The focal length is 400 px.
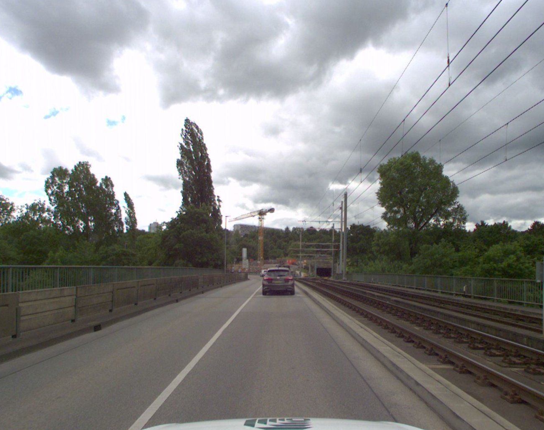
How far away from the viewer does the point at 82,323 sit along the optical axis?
921 centimetres

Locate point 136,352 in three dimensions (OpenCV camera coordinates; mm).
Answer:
(-2433, 2427, 7020)

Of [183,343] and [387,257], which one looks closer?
[183,343]

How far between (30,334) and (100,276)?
9383 millimetres

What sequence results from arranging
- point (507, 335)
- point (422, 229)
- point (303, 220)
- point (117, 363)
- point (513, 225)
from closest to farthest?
point (117, 363) → point (507, 335) → point (303, 220) → point (513, 225) → point (422, 229)

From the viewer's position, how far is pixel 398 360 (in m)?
5.71

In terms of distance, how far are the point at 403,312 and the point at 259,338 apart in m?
6.49

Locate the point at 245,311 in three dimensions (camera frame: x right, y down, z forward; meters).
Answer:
(-0.91, 3.23, 13.49)

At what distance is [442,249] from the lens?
60095mm

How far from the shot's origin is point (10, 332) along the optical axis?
274 inches

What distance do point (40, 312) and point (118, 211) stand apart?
227 ft

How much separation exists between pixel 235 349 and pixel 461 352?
4172 mm

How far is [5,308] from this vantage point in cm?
689

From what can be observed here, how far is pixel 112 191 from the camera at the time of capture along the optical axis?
74.1 m

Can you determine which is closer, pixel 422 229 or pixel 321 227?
pixel 321 227

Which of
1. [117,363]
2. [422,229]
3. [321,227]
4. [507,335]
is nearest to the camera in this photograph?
[117,363]

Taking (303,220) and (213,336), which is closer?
(213,336)

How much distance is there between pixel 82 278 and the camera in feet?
49.6

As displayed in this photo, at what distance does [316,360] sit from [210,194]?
68.5m

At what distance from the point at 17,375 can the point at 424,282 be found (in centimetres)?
2452

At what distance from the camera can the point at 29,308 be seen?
748 cm

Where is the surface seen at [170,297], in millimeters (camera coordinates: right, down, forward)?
(-4282, 3436, 16806)

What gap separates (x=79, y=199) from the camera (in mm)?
73426
